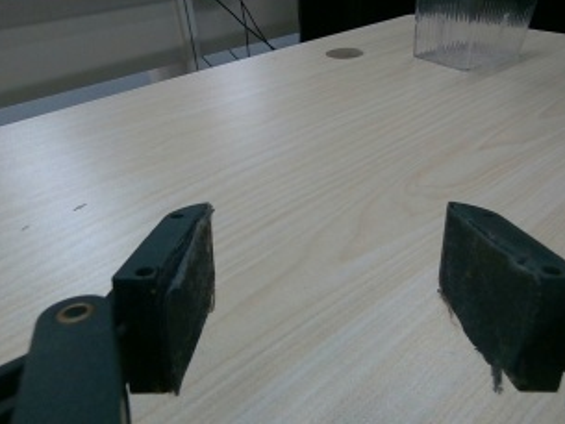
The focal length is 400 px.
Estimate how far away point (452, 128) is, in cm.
32.8
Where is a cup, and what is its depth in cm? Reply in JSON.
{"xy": [473, 21], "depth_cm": 40.2}
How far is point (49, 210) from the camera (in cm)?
26.4
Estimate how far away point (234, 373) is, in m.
0.163
